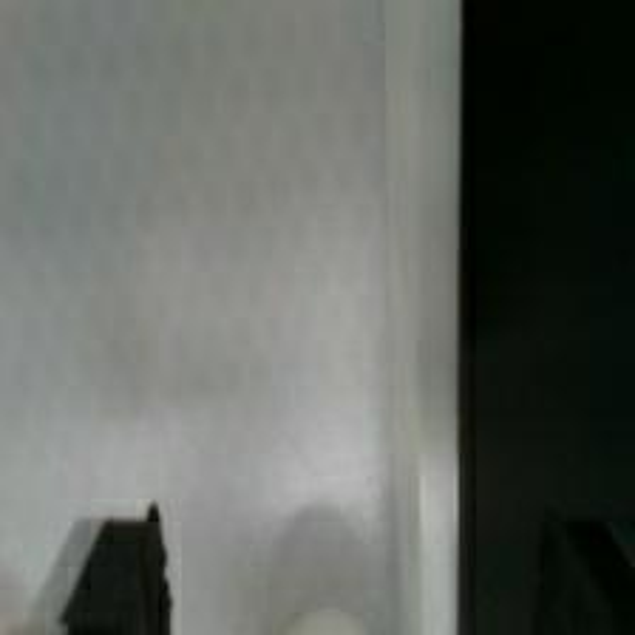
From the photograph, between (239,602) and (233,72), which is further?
(239,602)

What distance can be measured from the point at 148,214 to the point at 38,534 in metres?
0.052

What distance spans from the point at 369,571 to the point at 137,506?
0.058 m

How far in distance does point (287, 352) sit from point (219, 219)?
0.90 inches

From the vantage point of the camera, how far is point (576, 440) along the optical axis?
98 mm

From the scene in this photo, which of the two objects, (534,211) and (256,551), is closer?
(534,211)

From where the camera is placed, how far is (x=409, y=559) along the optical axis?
0.116 m

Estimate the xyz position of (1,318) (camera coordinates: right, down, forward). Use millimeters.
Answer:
(-69, 1, 97)

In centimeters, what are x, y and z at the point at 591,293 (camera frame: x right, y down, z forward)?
(5.5, -0.2, 9.2)

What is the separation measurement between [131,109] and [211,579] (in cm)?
6.4

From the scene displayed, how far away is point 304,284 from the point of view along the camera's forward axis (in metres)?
0.101

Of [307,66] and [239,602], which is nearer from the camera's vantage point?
[307,66]

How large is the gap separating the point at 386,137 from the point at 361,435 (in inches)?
1.57

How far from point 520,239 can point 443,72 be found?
25mm

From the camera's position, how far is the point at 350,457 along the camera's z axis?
0.355 ft

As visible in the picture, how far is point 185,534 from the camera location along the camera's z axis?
10.9 cm

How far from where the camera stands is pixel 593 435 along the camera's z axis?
0.321ft

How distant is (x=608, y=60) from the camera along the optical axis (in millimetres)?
95

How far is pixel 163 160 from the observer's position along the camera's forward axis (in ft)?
0.307

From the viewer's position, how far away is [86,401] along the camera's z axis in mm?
102

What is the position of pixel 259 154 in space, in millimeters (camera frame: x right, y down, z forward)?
(-13, -19, 95)
